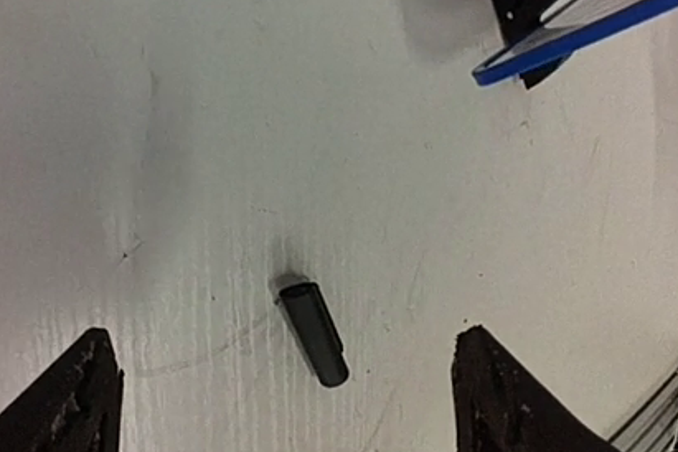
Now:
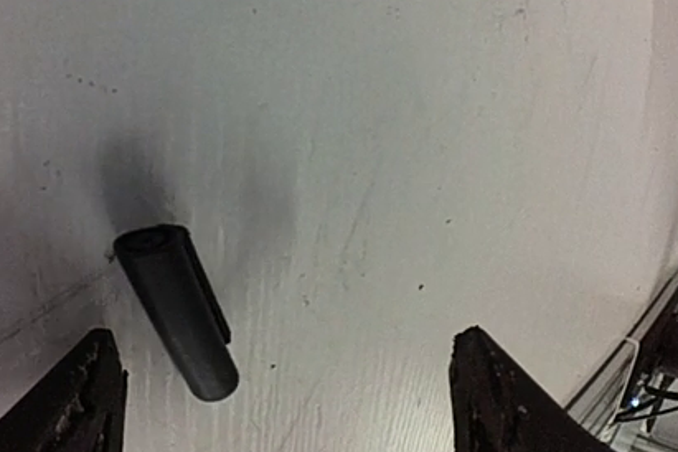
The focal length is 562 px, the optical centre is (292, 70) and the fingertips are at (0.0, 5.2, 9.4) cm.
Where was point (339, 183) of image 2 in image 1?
[402, 255]
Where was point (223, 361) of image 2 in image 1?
[340, 363]
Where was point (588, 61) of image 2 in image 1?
[591, 145]
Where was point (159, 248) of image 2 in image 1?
[303, 294]
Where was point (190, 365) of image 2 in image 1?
[320, 365]
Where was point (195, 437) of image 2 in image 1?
[321, 418]
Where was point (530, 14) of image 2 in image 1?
[532, 122]
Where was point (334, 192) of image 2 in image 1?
[399, 260]
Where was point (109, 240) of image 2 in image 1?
[276, 292]
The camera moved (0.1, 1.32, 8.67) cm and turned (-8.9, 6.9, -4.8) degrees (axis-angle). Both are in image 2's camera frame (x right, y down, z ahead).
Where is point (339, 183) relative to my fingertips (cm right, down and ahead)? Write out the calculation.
Same point in image 1: (402, 255)
Lens distortion: too large to triangulate
Depth by eye ≈ 13.2 cm
Right of the camera = (x - centre x) · depth / focal length = (339 - 292) · 13.2 / 562 = 1.1 cm
Down from the camera = (y - centre y) · depth / focal length = (183 - 70) · 13.2 / 562 = 2.7 cm
From the fingertips = (right, down, depth) - fingertips = (1.1, 2.7, 13.2) - (0.0, 5.2, 9.4) = (1.1, -2.5, 3.8) cm
If I closed now, would that point be between the fingertips? no
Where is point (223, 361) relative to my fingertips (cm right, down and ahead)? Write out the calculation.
Same point in image 1: (340, 363)
Lens distortion: too large to triangulate
Depth by eye ≈ 10.2 cm
Right of the camera ≈ -1.4 cm
Down from the camera ≈ 5.8 cm
From the fingertips = (right, down, depth) - fingertips = (-1.4, 5.8, 10.2) - (0.0, 5.2, 9.4) = (-1.4, 0.6, 0.8) cm
If I closed now, would that point be between the fingertips? yes
